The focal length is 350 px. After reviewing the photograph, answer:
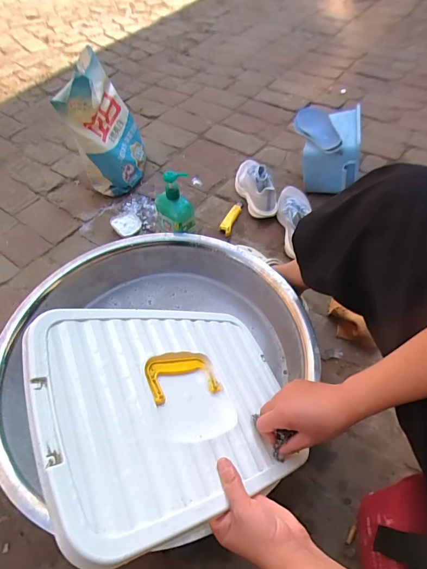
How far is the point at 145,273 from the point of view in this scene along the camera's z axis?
91.1 centimetres

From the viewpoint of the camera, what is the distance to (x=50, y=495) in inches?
11.91

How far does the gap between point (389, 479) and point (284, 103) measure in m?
1.434

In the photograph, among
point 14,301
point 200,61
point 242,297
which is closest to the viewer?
point 242,297

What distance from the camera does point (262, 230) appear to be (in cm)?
107.6

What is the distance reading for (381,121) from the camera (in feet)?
4.570

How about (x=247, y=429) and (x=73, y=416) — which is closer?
(x=73, y=416)

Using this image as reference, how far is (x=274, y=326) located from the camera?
790 millimetres

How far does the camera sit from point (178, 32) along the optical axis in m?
2.294

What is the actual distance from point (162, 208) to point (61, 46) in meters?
2.058

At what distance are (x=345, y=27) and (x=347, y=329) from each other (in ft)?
6.706

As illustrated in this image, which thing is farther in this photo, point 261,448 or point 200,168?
point 200,168

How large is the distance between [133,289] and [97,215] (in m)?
0.406

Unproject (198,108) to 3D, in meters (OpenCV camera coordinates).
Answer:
(-0.068, -0.778, 1.558)

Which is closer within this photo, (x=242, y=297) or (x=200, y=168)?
(x=242, y=297)

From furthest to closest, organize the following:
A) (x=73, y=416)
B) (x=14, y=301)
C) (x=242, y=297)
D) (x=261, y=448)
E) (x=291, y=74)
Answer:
(x=291, y=74), (x=14, y=301), (x=242, y=297), (x=261, y=448), (x=73, y=416)

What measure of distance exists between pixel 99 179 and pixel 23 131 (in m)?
0.713

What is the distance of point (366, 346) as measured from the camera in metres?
0.813

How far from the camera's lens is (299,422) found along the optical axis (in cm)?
44.3

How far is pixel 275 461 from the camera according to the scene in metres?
0.477

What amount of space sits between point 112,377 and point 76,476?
11.2cm

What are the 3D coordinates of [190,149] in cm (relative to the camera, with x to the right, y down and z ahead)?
(-8.7, -52.5, 136.8)

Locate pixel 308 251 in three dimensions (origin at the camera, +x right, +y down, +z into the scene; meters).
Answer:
(0.166, -0.058, 0.617)
